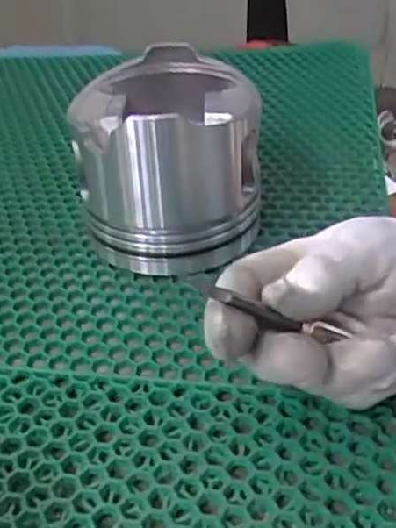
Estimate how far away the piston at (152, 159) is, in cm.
43.0
